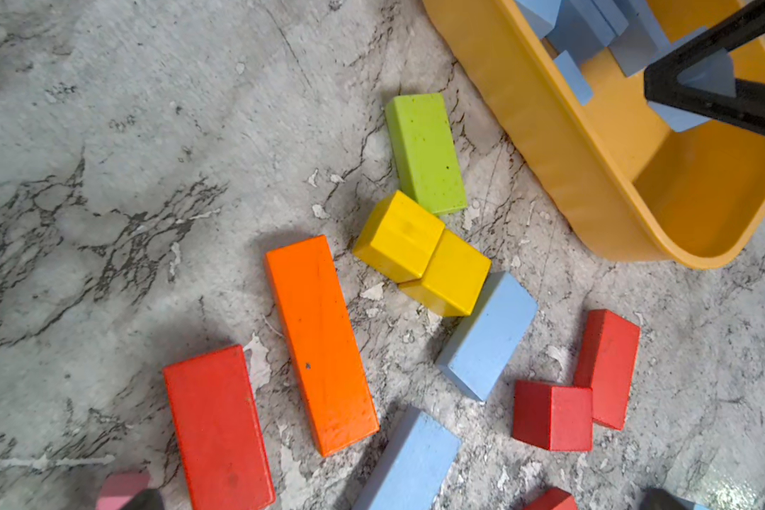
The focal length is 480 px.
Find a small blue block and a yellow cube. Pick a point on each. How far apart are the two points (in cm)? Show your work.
Small blue block: at (403, 486), depth ~ 21.3 cm
Yellow cube: at (450, 282), depth ~ 22.0 cm
Difference across the image ~ 8.8 cm
Depth difference = 22.0 - 21.3 = 0.7 cm
Distance = sqrt(difference across the image**2 + depth difference**2) = sqrt(8.8**2 + 0.7**2) = 8.8 cm
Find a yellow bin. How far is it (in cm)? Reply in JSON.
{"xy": [578, 143], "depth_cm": 23.3}
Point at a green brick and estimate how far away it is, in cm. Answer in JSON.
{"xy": [417, 117], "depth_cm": 24.1}
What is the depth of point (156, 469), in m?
0.190
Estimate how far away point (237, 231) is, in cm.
21.4
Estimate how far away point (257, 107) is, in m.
0.224
